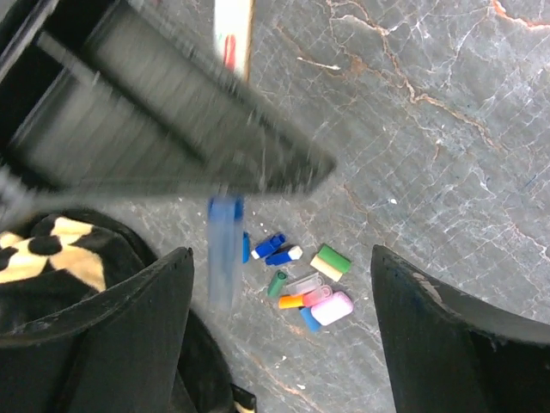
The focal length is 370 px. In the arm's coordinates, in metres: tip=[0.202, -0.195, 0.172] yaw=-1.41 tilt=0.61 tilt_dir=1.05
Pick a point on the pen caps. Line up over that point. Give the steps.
Pen caps: at (306, 288)
Going straight down, the gripper lands at: (386, 137)
Gap right in the image ≈ -0.057 m
Gap up in the image ≈ -0.160 m
Image right, in the arm's axes = (cos(yaw), sin(yaw)) = (cos(-1.41), sin(-1.41)) = (0.160, -0.987)
Image up, in the arm's axes = (-sin(yaw), cos(yaw)) = (0.987, 0.160)
Move = gap right · image right + gap up · image up = -0.057 · (0.160, -0.987) + (-0.160) · (0.987, 0.160) = (-0.167, 0.031) m
Target = tip + move = (0.202, -0.195) + (-0.167, 0.031) = (0.035, -0.164) m
Length of the move = √((-0.167)² + 0.031²) = 0.170 m
Lined up before the move (within 0.02 m)? 0.170 ≥ 0.02, so no
